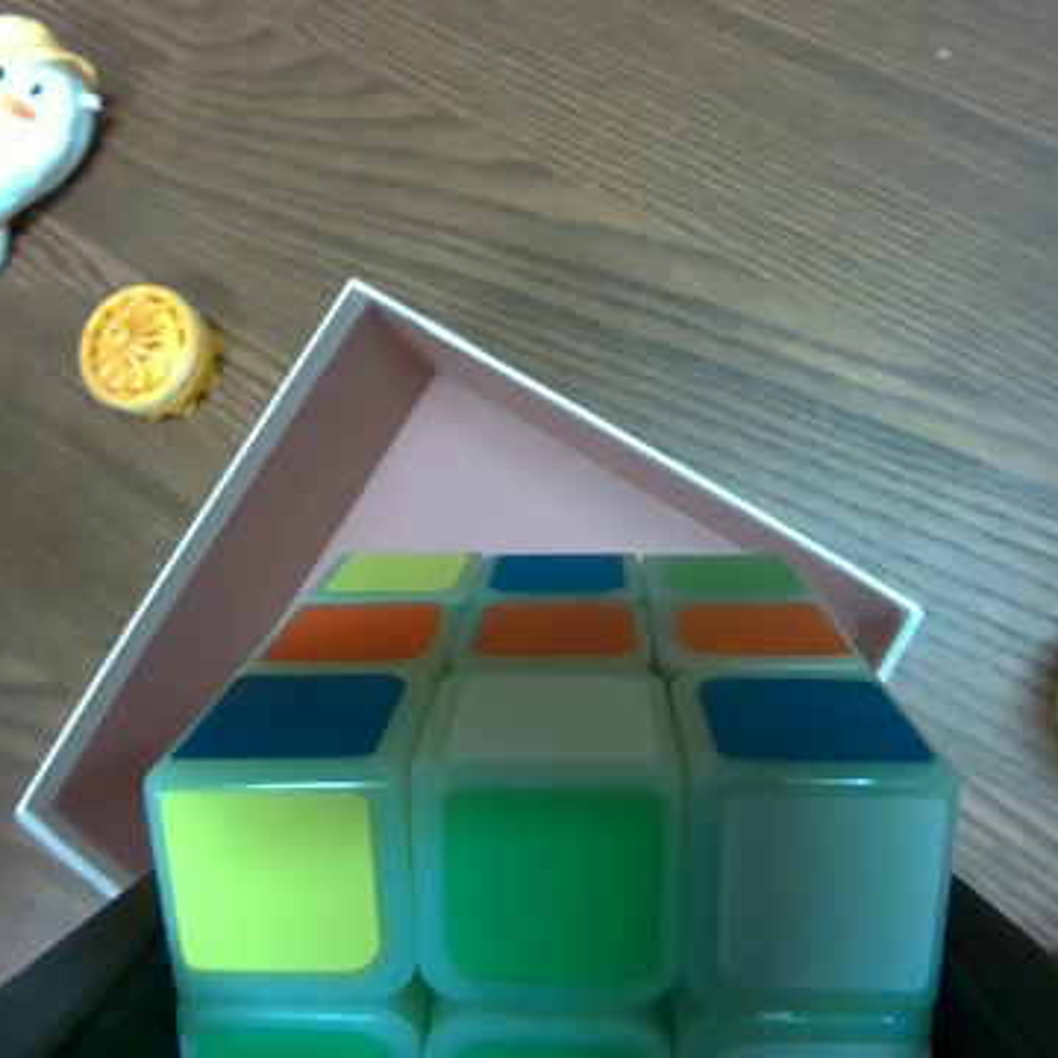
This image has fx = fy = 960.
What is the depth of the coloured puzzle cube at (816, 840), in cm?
6.3
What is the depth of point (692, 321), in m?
0.36
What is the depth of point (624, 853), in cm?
6.4
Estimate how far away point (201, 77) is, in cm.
41.9
